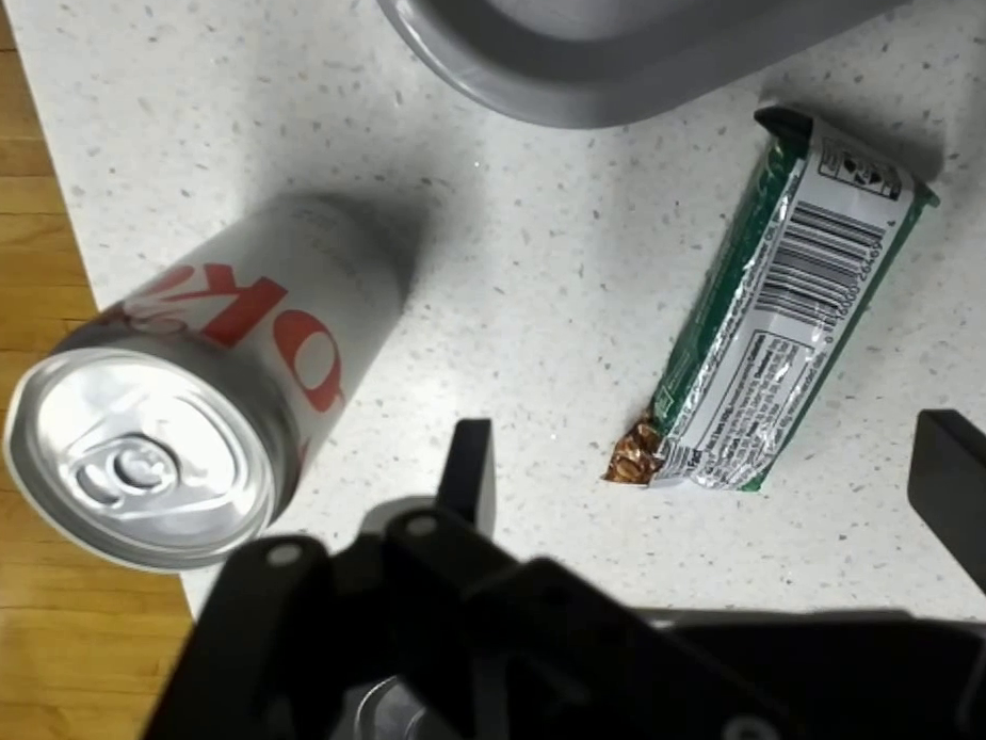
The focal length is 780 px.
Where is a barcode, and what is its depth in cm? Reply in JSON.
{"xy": [827, 255], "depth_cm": 21.1}
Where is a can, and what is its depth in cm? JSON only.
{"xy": [178, 406], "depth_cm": 14.9}
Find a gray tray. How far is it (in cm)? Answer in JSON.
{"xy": [580, 54], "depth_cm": 20.7}
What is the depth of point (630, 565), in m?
0.294
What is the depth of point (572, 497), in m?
0.282
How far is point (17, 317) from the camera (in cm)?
130.8
